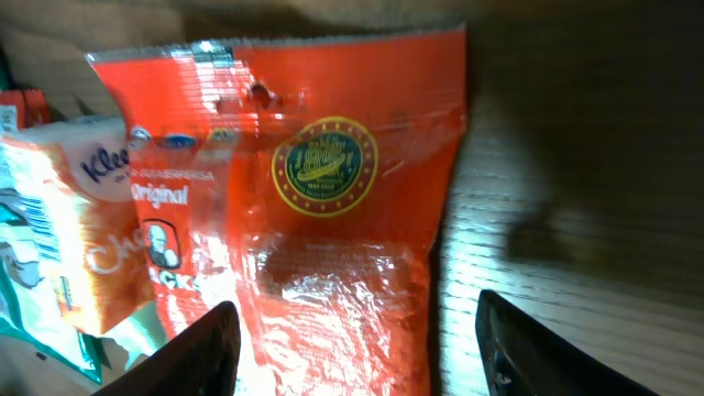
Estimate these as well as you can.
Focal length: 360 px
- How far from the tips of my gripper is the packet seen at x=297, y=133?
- 0.05 m.
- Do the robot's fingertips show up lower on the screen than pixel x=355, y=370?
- No.
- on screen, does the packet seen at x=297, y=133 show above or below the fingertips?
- Above.
